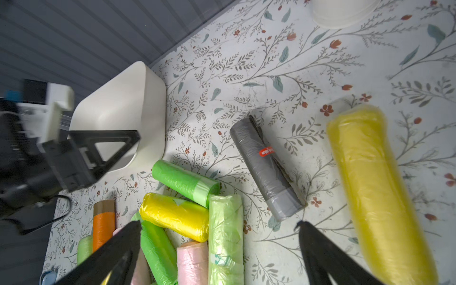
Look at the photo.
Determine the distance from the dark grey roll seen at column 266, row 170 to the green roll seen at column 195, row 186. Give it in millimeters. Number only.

124

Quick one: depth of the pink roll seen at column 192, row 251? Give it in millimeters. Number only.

245

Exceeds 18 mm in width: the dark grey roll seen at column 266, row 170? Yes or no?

Yes

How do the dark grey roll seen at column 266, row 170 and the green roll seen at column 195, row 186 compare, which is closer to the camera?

dark grey roll

